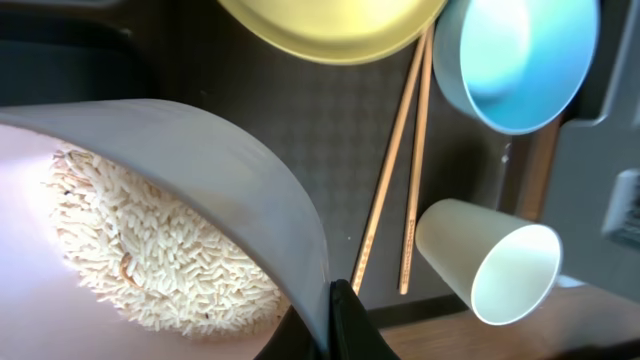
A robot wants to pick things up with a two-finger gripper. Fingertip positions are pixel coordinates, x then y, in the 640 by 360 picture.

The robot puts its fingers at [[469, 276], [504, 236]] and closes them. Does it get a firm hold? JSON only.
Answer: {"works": false, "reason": "too_narrow"}

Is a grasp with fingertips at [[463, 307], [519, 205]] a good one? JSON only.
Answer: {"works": true}

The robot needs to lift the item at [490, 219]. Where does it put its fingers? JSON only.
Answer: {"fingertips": [[458, 307], [518, 202]]}

